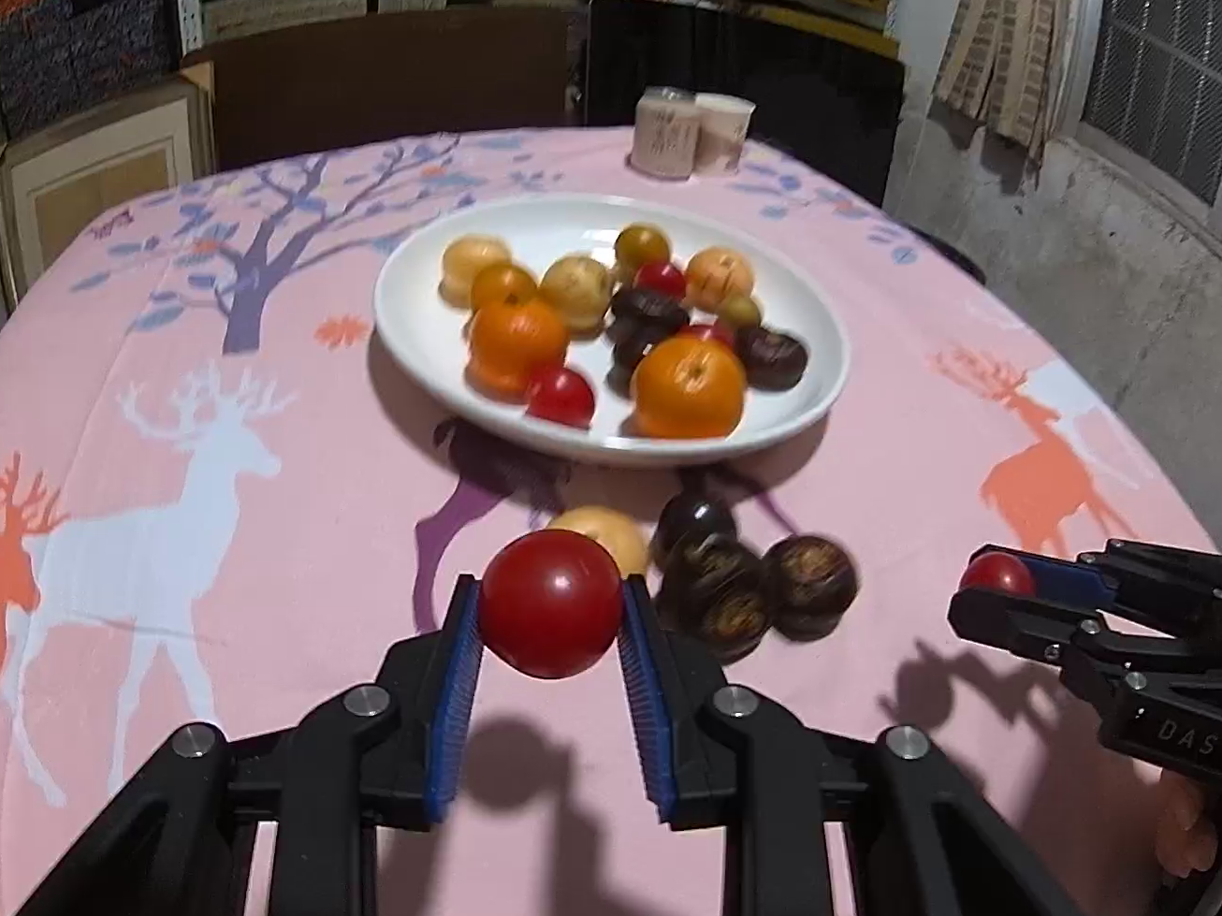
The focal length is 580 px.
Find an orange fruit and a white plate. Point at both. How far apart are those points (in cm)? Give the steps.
Orange fruit: at (689, 386), depth ≈ 21.8 cm
White plate: at (398, 306), depth ≈ 28.5 cm
Difference across the image ≈ 14.1 cm
Depth difference = 28.5 - 21.8 = 6.7 cm
Straight-line distance = √(difference across the image² + depth difference²) = √(14.1² + 6.7²) = 15.6 cm
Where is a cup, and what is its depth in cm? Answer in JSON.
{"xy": [725, 116], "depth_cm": 50.6}
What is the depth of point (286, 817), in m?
0.05
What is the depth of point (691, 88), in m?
1.17
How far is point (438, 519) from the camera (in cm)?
22.7
